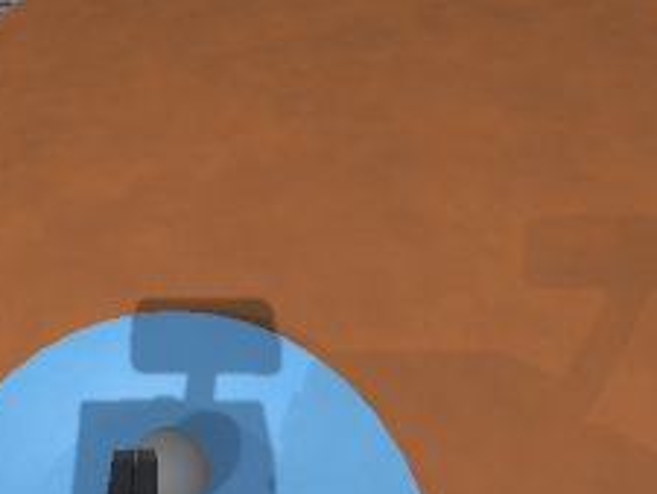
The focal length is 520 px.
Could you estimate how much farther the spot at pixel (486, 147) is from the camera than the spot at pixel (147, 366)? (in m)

0.177

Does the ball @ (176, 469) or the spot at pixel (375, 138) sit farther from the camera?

spot at pixel (375, 138)

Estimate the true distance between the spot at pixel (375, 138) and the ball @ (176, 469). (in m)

0.311

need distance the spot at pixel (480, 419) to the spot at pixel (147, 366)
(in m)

0.181

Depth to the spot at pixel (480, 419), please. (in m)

0.311

